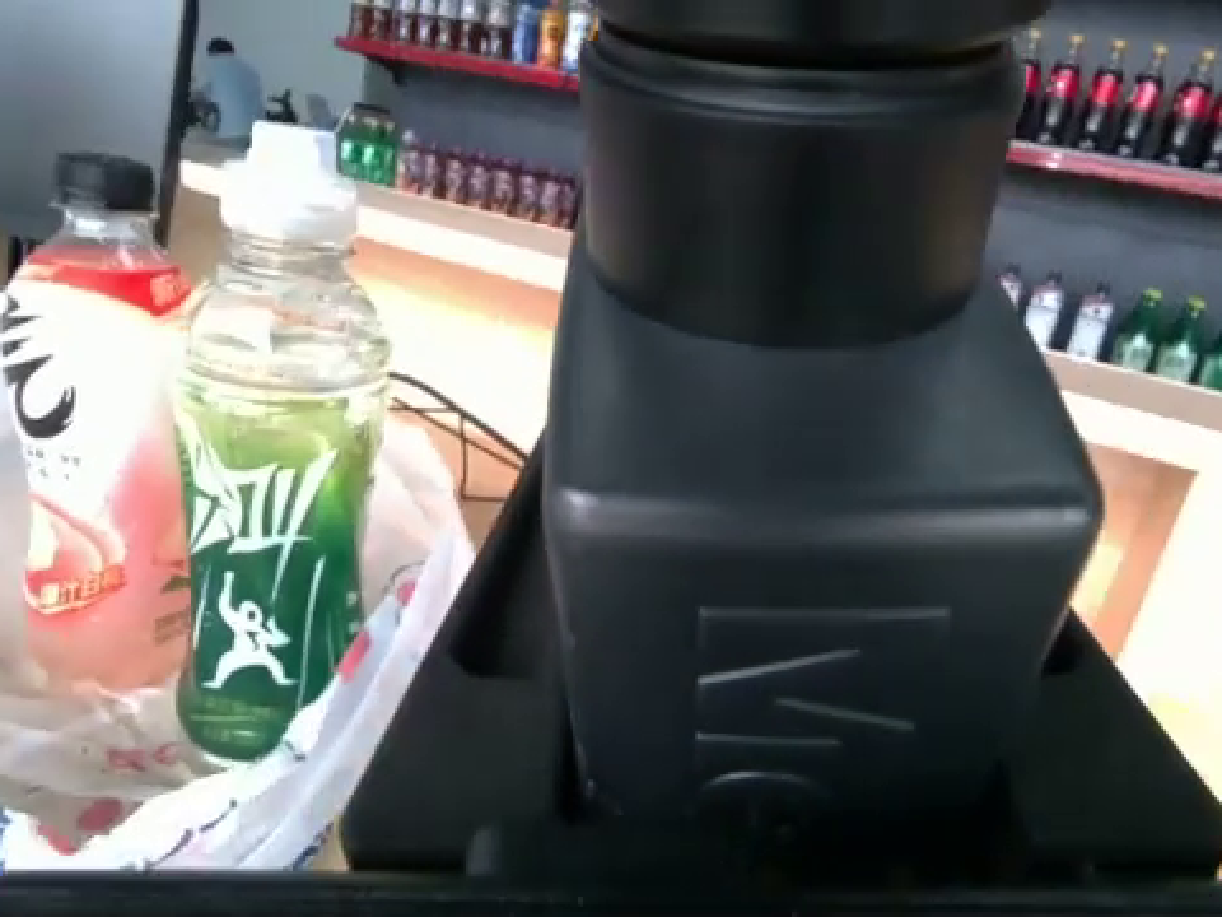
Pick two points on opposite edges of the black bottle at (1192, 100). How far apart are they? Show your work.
Physical size ~ 25.2 cm
Edges: (1178, 164), (1204, 50)
Size in the image = sqrt((1204 - 1178)**2 + (164 - 50)**2) = 117 px
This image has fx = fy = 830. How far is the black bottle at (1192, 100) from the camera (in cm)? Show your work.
Distance = focal length * physical size / size in the image = 830 * 25.2 / 117 = 178.8 cm
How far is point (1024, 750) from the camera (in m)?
0.073
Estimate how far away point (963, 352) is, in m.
0.062
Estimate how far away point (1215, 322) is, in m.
1.812
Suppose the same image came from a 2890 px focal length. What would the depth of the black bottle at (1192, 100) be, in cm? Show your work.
Distance = focal length * physical size / size in the image = 2890 * 25.2 / 117 = 622.5 cm
